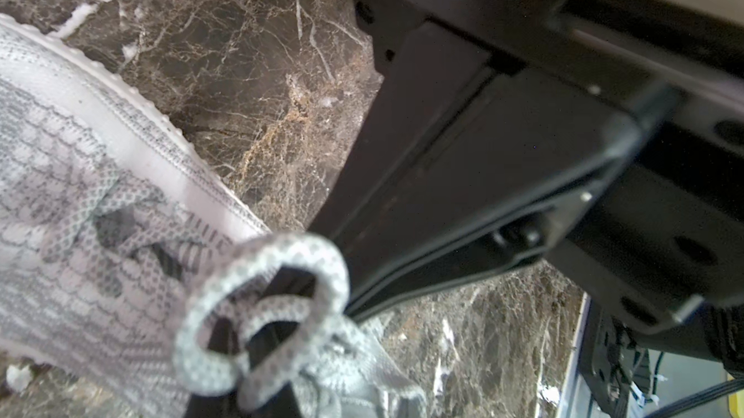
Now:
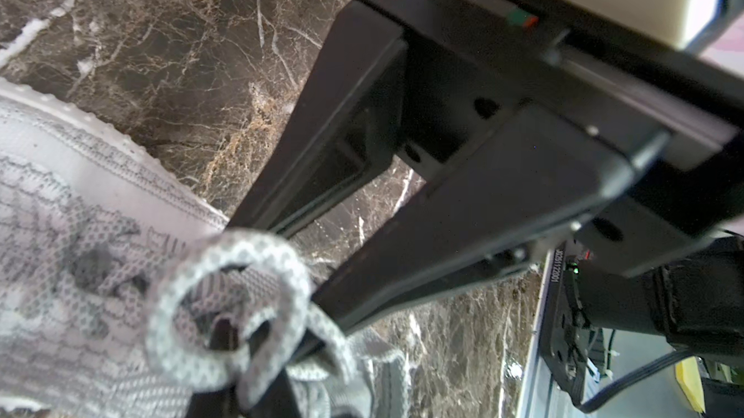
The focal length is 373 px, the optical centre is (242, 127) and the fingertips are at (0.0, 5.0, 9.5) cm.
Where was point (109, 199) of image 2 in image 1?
[140, 167]
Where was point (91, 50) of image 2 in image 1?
[136, 35]
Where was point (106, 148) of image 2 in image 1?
[145, 121]
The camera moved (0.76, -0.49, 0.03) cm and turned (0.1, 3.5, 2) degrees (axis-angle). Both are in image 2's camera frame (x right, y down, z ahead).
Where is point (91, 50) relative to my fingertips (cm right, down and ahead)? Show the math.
Match in image 1: (136, 35)
Lens distortion: small
With the camera's turn undone = (136, 35) rotated by (-0.1, -3.5, -2) degrees = (108, 38)
Shift in x = 108 - 91 = 17 px
Pixels from centre = 108 - 242 = -134 px
Depth = (focal length * move right - pixels from centre * move ahead) / shift = (373 * 0.76 - (-134) * 0.03) / 17 = (283.48 - (-4.02)) / 17 = 287.5 / 17 = 16.9 cm
Right of the camera ≈ -6.8 cm
Down from the camera ≈ -3.3 cm
Offset = (right, down, depth) - fingertips = (-6.8, -3.3, 16.9) - (0.0, 5.0, 9.5) = (-6.8, -8.3, 7.4) cm
Would closing now pinch that exact spot? no
